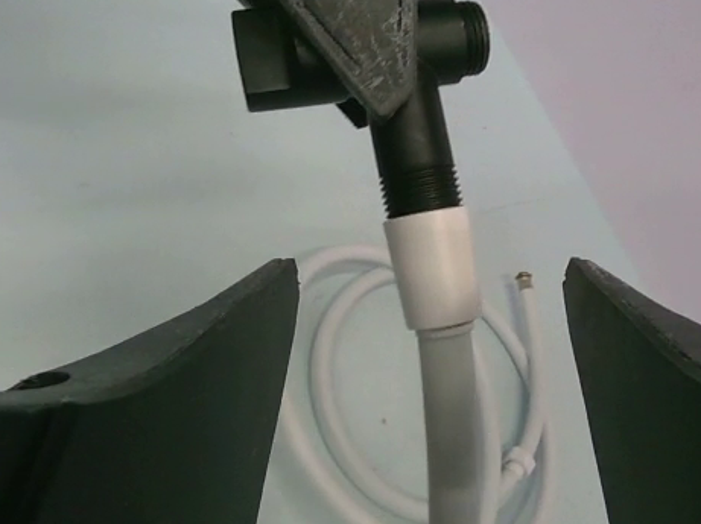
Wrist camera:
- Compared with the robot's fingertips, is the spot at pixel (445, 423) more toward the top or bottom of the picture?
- The spot at pixel (445, 423) is nearer the bottom of the picture than the robot's fingertips.
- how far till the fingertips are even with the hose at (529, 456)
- 6.1 centimeters from the fingertips.
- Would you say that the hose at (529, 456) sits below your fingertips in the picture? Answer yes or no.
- Yes.
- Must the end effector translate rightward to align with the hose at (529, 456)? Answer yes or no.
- Yes.
